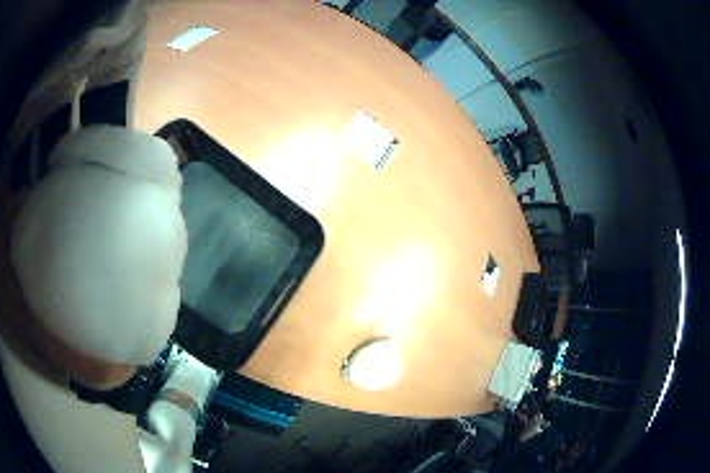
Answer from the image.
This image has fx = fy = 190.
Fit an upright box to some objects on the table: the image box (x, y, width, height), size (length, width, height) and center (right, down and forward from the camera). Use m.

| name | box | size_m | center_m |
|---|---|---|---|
| white round object | [342, 339, 62, 52] | [0.128, 0.106, 0.105] | [0.044, 0.316, 0.407] |

